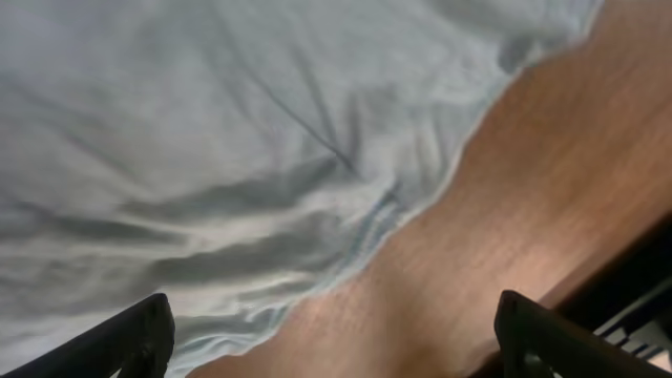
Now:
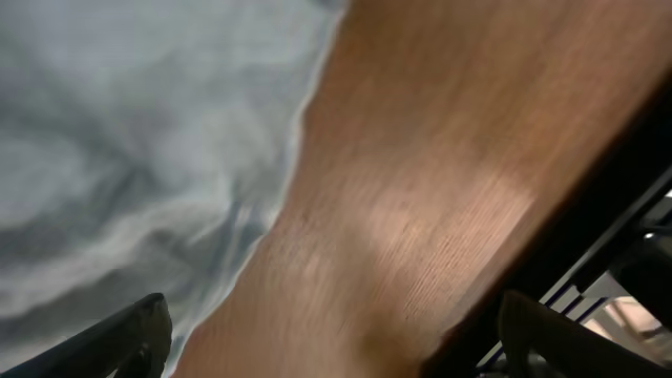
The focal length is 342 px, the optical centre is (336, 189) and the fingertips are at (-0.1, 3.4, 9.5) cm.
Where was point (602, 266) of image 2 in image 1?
[648, 316]
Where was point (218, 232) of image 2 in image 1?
[362, 221]
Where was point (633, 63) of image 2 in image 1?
out of view
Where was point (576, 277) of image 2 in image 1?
[625, 321]
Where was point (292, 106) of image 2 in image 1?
[460, 135]
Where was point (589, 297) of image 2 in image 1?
[633, 341]
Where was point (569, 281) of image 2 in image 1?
[618, 323]
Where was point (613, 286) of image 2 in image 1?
[658, 336]
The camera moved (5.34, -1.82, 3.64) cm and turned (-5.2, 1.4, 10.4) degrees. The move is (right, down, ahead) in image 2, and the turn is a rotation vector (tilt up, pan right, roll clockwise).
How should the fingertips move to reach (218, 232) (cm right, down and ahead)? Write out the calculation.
Match in image 1: (362, 221)
Lens distortion: small
With the camera's turn undone = (362, 221) rotated by (5.2, -1.4, -10.4) degrees = (356, 186)
Disparity in x = 356 − 218 = 138 px
Pixels from centre = 356 − 336 = 20 px
Depth = (focal length × move right − pixels from centre × move ahead) / disparity = (342 × 5.34 − 20 × 3.64) / 138 = (1826.28 − 72.8) / 138 = 1753.48 / 138 = 12.7 cm
Right of the camera = (x − centre x) × depth / focal length = (218 − 336) × 12.7 / 342 = -4.4 cm
Down from the camera = (y − centre y) × depth / focal length = (232 − 189) × 12.7 / 342 = 1.6 cm
From the fingertips = (right, down, depth) − fingertips = (-4.4, 1.6, 12.7) − (-0.1, 3.4, 9.5) = (-4.3, -1.8, 3.2) cm
Between the fingers? no
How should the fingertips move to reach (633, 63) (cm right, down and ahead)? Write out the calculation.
Match in image 1: out of view, so can't triangulate
Estimated depth ≈ 11.9 cm
Right of the camera ≈ 10.5 cm
Down from the camera ≈ -4.4 cm
From the fingertips = (right, down, depth) − fingertips = (10.5, -4.4, 11.9) − (-0.1, 3.4, 9.5) = (10.6, -7.8, 2.4) cm
Between the fingers? no
